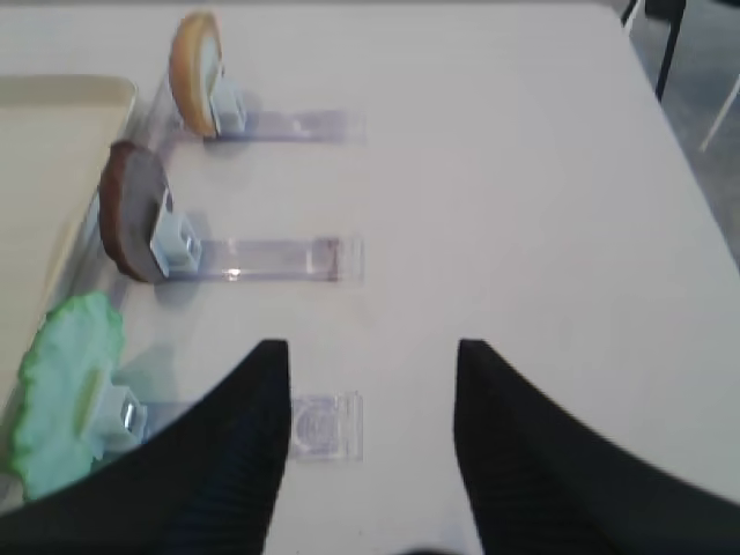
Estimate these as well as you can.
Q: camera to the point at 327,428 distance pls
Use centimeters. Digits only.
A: 33.8
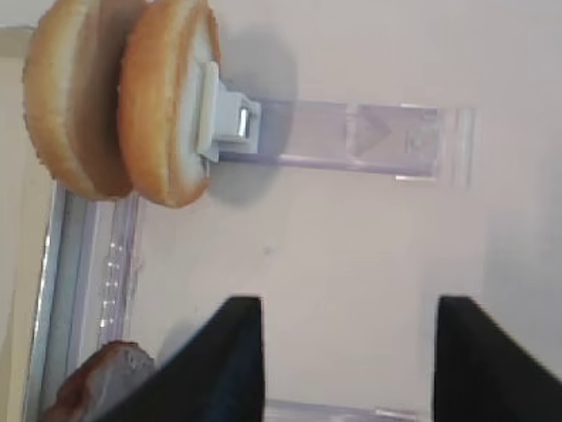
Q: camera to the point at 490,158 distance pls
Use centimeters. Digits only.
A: 32.8
